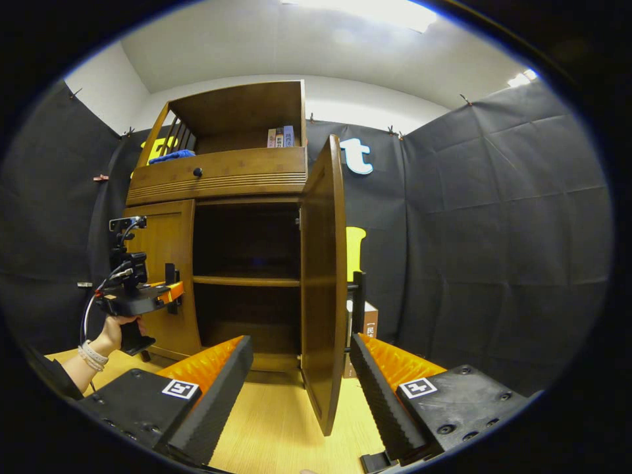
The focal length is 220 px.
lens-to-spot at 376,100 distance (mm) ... 1615
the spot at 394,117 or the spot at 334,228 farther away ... spot at 394,117
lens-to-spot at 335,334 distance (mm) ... 185
